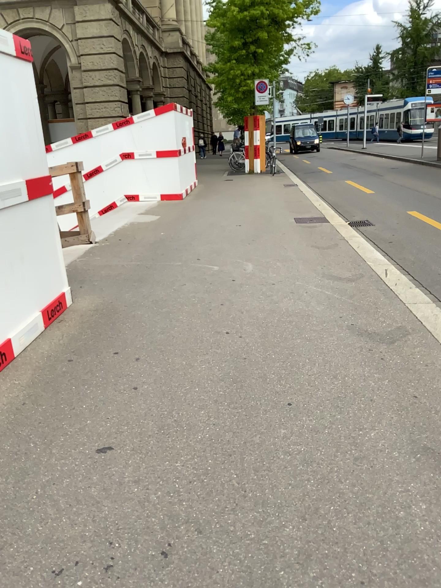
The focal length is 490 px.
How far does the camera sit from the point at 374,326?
3.63 metres

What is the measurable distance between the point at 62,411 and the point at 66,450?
0.36 metres

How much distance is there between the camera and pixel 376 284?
15.0 ft

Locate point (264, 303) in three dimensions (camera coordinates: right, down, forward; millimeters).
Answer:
(363, 93, 4141)

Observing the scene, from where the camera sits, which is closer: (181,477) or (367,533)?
(367,533)

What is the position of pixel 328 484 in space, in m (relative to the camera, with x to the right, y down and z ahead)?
(0.45, 0.80, 2.03)

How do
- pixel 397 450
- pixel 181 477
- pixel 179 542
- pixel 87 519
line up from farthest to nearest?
pixel 397 450
pixel 181 477
pixel 87 519
pixel 179 542

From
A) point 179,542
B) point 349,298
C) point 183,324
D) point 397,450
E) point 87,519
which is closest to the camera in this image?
point 179,542

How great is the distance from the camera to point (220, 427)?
244 cm

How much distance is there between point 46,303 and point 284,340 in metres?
1.89

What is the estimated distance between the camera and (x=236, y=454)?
2.23m

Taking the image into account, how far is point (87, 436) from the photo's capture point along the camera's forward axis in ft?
7.86

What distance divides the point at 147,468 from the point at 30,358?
1499 mm

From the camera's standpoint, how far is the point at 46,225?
3873mm

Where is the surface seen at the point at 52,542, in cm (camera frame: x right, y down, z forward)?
(-62, 91, 178)

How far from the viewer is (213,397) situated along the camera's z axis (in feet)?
8.93

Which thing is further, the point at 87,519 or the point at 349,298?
the point at 349,298

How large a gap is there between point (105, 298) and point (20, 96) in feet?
5.76

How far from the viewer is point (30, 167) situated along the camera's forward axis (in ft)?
12.0

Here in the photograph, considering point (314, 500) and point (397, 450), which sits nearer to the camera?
point (314, 500)

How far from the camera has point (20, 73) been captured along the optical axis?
3531mm

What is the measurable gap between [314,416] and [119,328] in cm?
177

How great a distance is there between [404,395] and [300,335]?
3.15ft
